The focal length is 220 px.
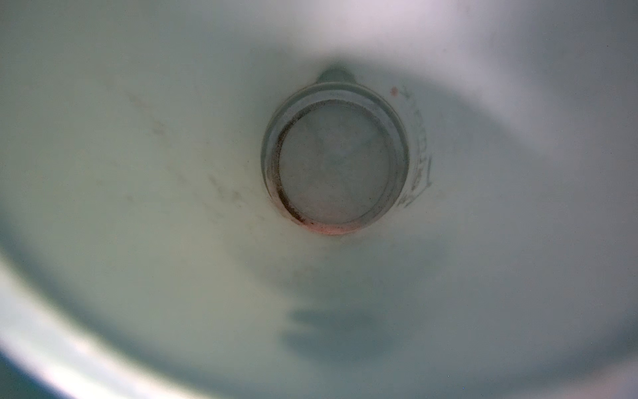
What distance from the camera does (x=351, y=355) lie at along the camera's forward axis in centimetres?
6.0

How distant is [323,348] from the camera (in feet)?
0.203
